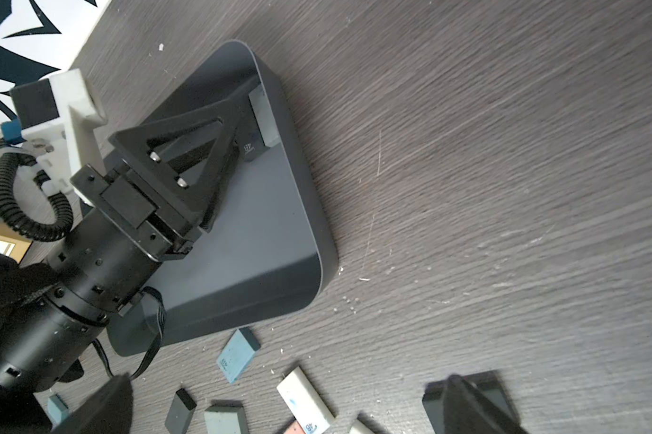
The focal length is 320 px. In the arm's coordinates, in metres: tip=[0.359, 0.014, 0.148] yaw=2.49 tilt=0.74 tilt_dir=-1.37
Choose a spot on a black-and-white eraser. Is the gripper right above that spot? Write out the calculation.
Black-and-white eraser: at (259, 125)
Where the gripper would land: (415, 291)
Error right in the image ≈ -0.119 m
Error up in the image ≈ 0.113 m
Image right, in the arm's axes = (cos(yaw), sin(yaw)) = (cos(2.49), sin(2.49)) = (-0.795, 0.606)
Image up, in the arm's axes = (-sin(yaw), cos(yaw)) = (-0.606, -0.795)
Move = error right × image right + error up × image up = -0.119 × (-0.795, 0.606) + 0.113 × (-0.606, -0.795) = (0.026, -0.162) m
New position = tip + move = (0.359, 0.014) + (0.026, -0.162) = (0.385, -0.148) m
Length of the move = √(0.026² + (-0.162)²) = 0.164 m
Lined up (within 0.02 m)? 0.164 ≥ 0.02, so no
